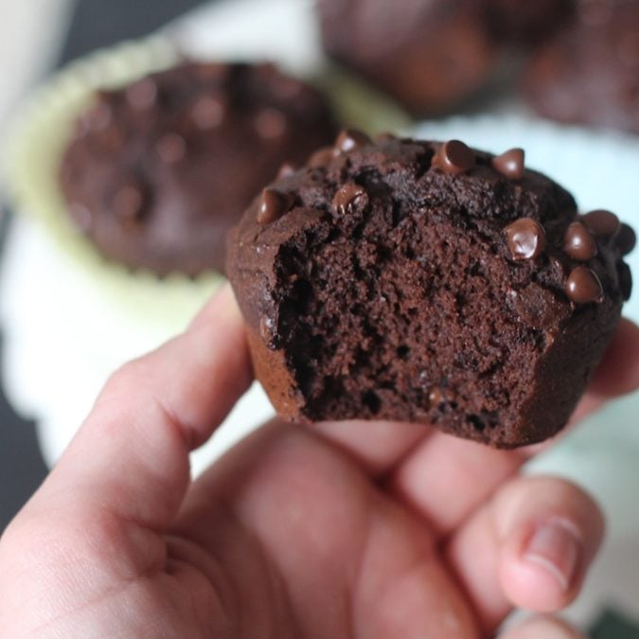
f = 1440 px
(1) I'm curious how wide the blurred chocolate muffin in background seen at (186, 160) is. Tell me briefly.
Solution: About 0.067 m across.
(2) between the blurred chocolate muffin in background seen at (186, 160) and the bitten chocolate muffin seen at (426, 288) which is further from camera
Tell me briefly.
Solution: the blurred chocolate muffin in background
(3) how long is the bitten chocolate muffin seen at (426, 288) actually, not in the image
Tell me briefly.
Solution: Probably 0.064 m.
